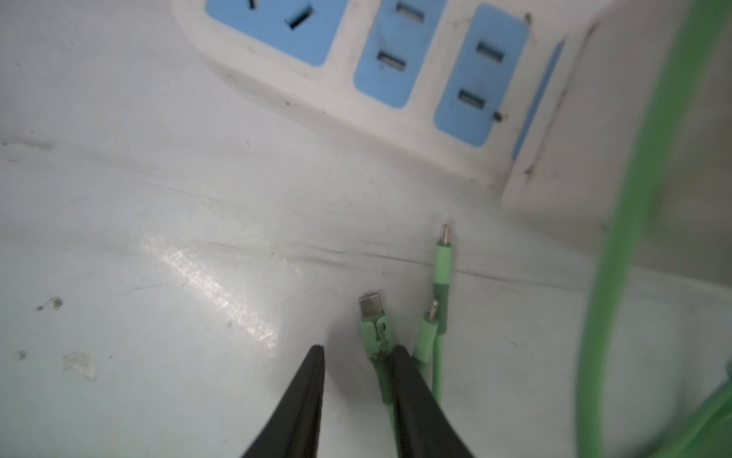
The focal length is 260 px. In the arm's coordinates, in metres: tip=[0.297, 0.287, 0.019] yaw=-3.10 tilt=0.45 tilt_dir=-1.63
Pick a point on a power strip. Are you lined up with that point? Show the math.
Power strip: pixel (418, 77)
Where the gripper would land: (358, 355)
Error right in the picture ≈ 0.015 m
Error up in the picture ≈ 0.086 m
Picture right, in the arm's axes = (cos(yaw), sin(yaw)) = (cos(-3.10), sin(-3.10)) = (-0.999, -0.042)
Picture up, in the arm's axes = (-sin(yaw), cos(yaw)) = (0.042, -0.999)
Move = error right * picture right + error up * picture up = 0.015 * (-0.999, -0.042) + 0.086 * (0.042, -0.999) = (-0.011, -0.087) m
New position = tip + move = (0.297, 0.287) + (-0.011, -0.087) = (0.286, 0.200) m
Distance to move = sqrt((-0.011)^2 + (-0.087)^2) = 0.088 m
Lined up (within 0.02 m)? 0.088 >= 0.02, so no
